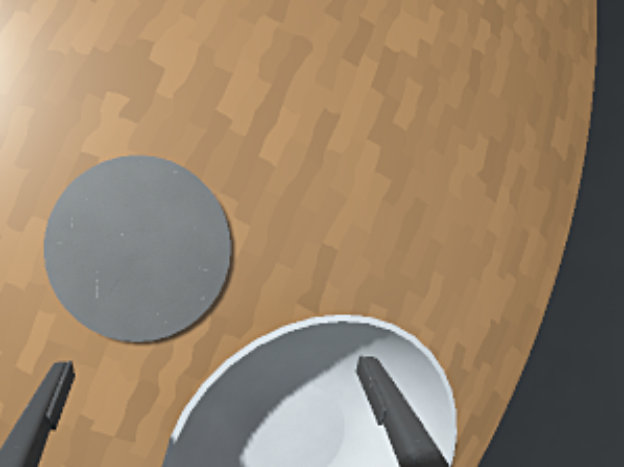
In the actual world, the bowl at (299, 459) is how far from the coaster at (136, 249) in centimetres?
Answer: 15.8 cm
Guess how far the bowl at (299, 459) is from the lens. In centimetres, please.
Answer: 24.5 cm
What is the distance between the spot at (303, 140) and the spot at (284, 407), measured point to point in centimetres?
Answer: 15.4 cm
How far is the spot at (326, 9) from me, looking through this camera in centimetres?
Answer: 26.6 cm
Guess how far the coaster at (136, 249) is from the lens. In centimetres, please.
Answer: 21.4 cm
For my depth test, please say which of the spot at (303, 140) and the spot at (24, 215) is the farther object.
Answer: the spot at (303, 140)
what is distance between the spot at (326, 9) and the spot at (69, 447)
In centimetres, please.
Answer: 30.9 cm
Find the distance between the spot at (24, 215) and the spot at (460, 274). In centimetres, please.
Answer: 27.1 cm
